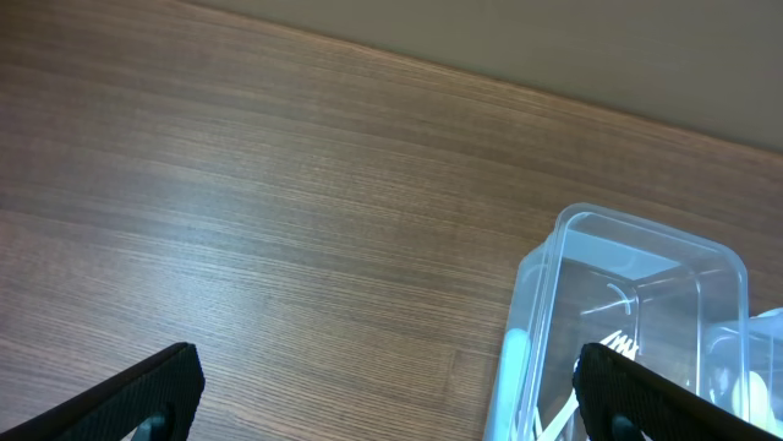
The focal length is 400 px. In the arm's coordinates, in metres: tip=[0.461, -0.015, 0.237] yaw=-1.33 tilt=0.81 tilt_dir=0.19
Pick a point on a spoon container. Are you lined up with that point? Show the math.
Spoon container: pixel (762, 330)
Where the gripper would land if it went straight down: (373, 364)
Error right in the picture ≈ 0.334 m
Error up in the picture ≈ 0.031 m
Picture right, in the arm's axes = (cos(yaw), sin(yaw)) = (cos(-1.33), sin(-1.33)) = (0.238, -0.971)
Picture up, in the arm's axes = (-sin(yaw), cos(yaw)) = (0.971, 0.238)
Move = error right × picture right + error up × picture up = 0.334 × (0.238, -0.971) + 0.031 × (0.971, 0.238) = (0.110, -0.317) m
New position = tip + move = (0.461, -0.015) + (0.110, -0.317) = (0.571, -0.332) m
Length of the move = √(0.110² + (-0.317)²) = 0.336 m
Lined up (within 0.02 m)? 0.336 ≥ 0.02, so no
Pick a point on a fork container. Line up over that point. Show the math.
Fork container: pixel (557, 265)
Where the gripper would land if it went straight down: (373, 364)
Error right in the picture ≈ 0.121 m
Error up in the picture ≈ 0.064 m
Picture right, in the arm's axes = (cos(yaw), sin(yaw)) = (cos(-1.33), sin(-1.33)) = (0.238, -0.971)
Picture up, in the arm's axes = (-sin(yaw), cos(yaw)) = (0.971, 0.238)
Move = error right × picture right + error up × picture up = 0.121 × (0.238, -0.971) + 0.064 × (0.971, 0.238) = (0.091, -0.102) m
New position = tip + move = (0.461, -0.015) + (0.091, -0.102) = (0.552, -0.117) m
Length of the move = √(0.091² + (-0.102)²) = 0.137 m
Already lined up (within 0.02 m)? 0.137 ≥ 0.02, so no
